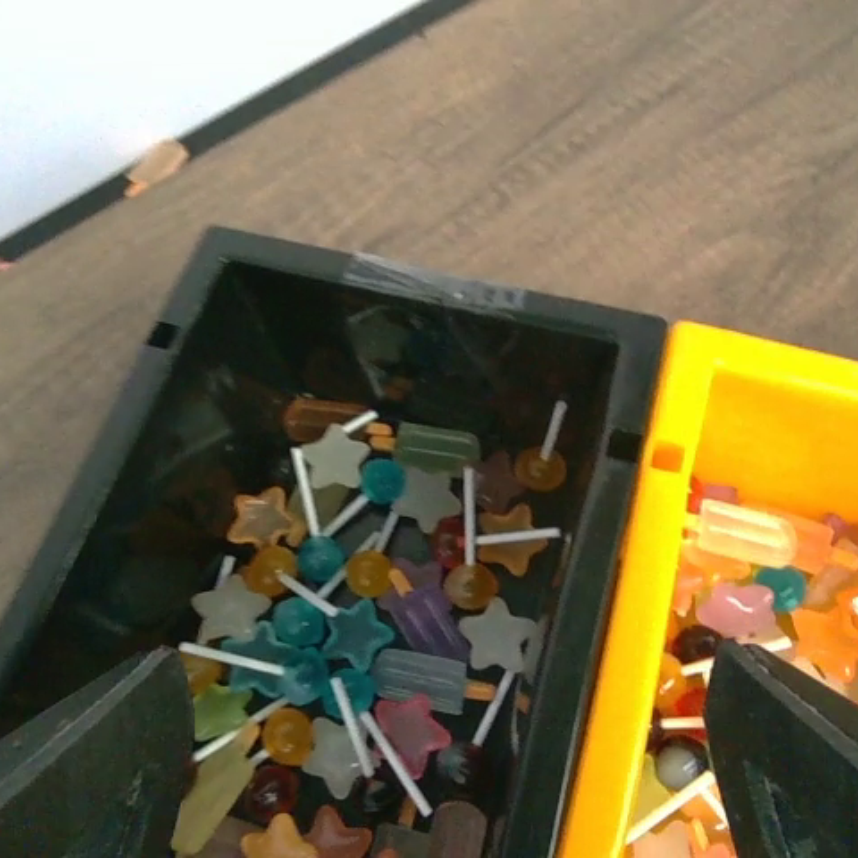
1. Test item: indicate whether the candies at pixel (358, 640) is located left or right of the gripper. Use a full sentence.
Compared with the jaws, the candies at pixel (358, 640) are off to the left.
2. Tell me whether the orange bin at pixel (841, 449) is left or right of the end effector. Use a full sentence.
Relative to the gripper, the orange bin at pixel (841, 449) is on the right.
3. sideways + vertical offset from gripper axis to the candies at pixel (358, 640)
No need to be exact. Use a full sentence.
To center the candies at pixel (358, 640) on the tool axis, the gripper moves 3 cm to the left and 7 cm down.
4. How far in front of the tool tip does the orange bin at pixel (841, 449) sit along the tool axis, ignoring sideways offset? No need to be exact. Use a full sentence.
The forward offset of the orange bin at pixel (841, 449) from the gripper's fingertips along the tool axis is 8 cm.
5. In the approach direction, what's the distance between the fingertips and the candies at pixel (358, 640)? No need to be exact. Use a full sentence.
Counting only the direction the gripper points, the candies at pixel (358, 640) are ahead of the jaw tips by 8 cm.
